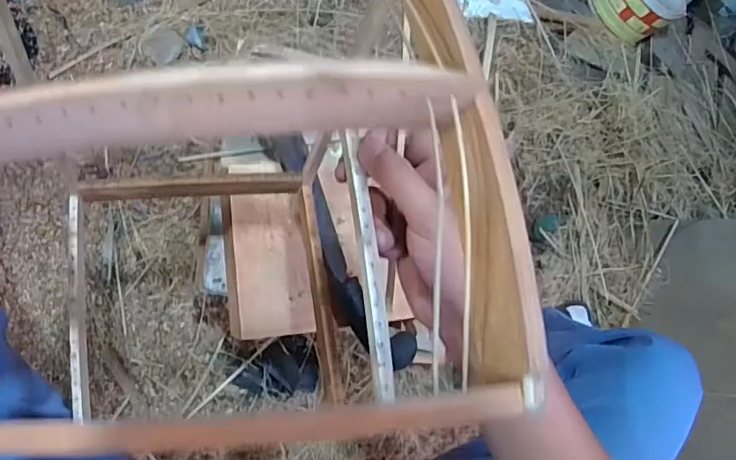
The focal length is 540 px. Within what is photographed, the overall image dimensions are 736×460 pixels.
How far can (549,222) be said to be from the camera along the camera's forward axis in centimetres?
100.4

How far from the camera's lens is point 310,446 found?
0.803 metres

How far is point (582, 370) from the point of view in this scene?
483mm

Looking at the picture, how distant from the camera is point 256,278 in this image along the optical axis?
0.575m

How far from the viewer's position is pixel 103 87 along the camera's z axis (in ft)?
0.477

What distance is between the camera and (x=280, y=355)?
2.502ft

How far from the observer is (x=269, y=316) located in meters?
0.584

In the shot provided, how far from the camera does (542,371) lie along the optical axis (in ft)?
0.521

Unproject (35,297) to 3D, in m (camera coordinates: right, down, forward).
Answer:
(-0.485, 0.095, 0.685)

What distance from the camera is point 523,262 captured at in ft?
0.556
